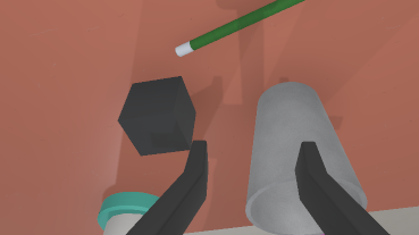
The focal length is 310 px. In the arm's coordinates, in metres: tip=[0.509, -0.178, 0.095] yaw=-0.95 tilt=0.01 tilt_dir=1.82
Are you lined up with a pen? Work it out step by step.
Pen: at (262, 13)
Going straight down, the gripper lands at: (248, 33)
Gap right in the image ≈ 0.008 m
Gap up in the image ≈ 0.019 m
Image right, in the arm's axes = (cos(yaw), sin(yaw)) = (cos(-0.95), sin(-0.95)) = (0.582, -0.813)
Image up, in the arm's axes = (-sin(yaw), cos(yaw)) = (0.813, 0.582)
Move = gap right × image right + gap up × image up = 0.008 × (0.582, -0.813) + 0.019 × (0.813, 0.582) = (0.020, 0.005) m
New position = tip + move = (0.509, -0.178) + (0.020, 0.005) = (0.529, -0.173) m
Length of the move = √(0.020² + 0.005²) = 0.021 m
Lined up (within 0.02 m)? 0.021 ≥ 0.02, so no
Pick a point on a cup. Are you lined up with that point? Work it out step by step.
Cup: at (277, 153)
Going straight down, the gripper lands at: (248, 33)
Gap right in the image ≈ 0.018 m
Gap up in the image ≈ -0.040 m
Image right, in the arm's axes = (cos(yaw), sin(yaw)) = (cos(-0.95), sin(-0.95)) = (0.582, -0.813)
Image up, in the arm's axes = (-sin(yaw), cos(yaw)) = (0.813, 0.582)
Move = gap right × image right + gap up × image up = 0.018 × (0.582, -0.813) + (-0.040) × (0.813, 0.582) = (-0.022, -0.038) m
New position = tip + move = (0.509, -0.178) + (-0.022, -0.038) = (0.487, -0.216) m
Length of the move = √((-0.022)² + (-0.038)²) = 0.044 m
Lined up (within 0.02 m)? 0.044 ≥ 0.02, so no
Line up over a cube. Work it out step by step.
Cube: at (159, 116)
Going straight down, the gripper lands at: (248, 33)
Gap right in the image ≈ -0.062 m
Gap up in the image ≈ -0.043 m
Image right, in the arm's axes = (cos(yaw), sin(yaw)) = (cos(-0.95), sin(-0.95)) = (0.582, -0.813)
Image up, in the arm's axes = (-sin(yaw), cos(yaw)) = (0.813, 0.582)
Move = gap right × image right + gap up × image up = -0.062 × (0.582, -0.813) + (-0.043) × (0.813, 0.582) = (-0.071, 0.025) m
New position = tip + move = (0.509, -0.178) + (-0.071, 0.025) = (0.438, -0.153) m
Length of the move = √((-0.071)² + 0.025²) = 0.075 m
Already lined up (within 0.02 m)? 0.075 ≥ 0.02, so no
